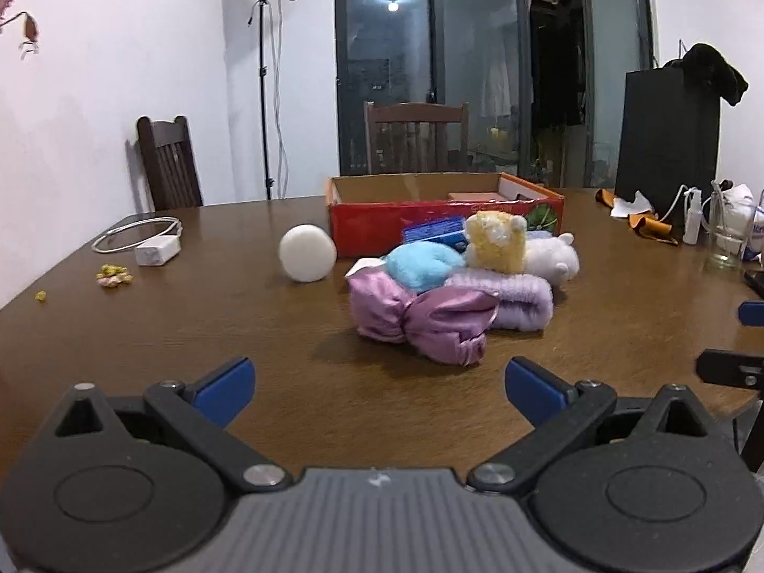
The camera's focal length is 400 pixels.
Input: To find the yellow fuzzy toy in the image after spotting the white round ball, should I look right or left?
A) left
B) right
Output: B
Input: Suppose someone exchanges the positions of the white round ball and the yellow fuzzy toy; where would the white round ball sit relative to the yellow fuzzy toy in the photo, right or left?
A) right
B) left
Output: A
